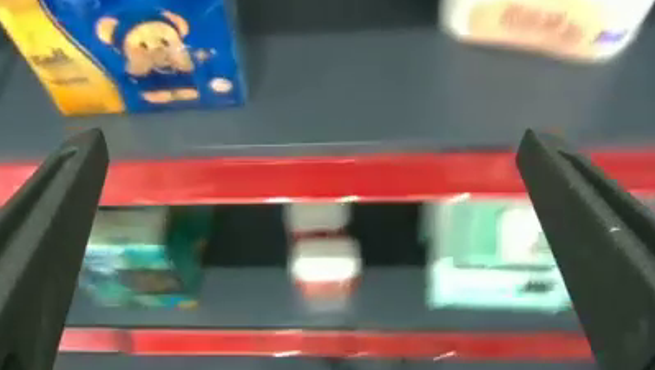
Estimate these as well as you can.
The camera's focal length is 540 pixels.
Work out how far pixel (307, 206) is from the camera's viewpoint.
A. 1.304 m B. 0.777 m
B.
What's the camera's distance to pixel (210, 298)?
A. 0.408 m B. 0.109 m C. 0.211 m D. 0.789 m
D.
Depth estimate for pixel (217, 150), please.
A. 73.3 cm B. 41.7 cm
B.
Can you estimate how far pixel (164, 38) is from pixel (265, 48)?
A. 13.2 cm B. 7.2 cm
A.
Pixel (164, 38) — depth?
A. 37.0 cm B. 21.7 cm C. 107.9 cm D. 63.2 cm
A.
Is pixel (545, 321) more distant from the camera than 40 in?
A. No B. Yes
A.
